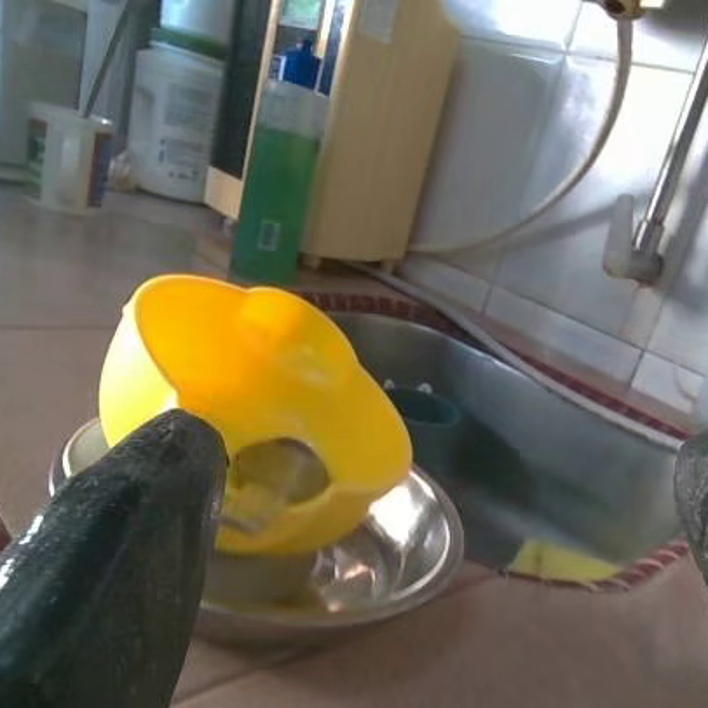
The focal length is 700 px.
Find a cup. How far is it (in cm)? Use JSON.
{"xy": [68, 143], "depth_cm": 67.2}
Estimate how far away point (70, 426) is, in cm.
32.2
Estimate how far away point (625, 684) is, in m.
0.26
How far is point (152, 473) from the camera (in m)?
0.08
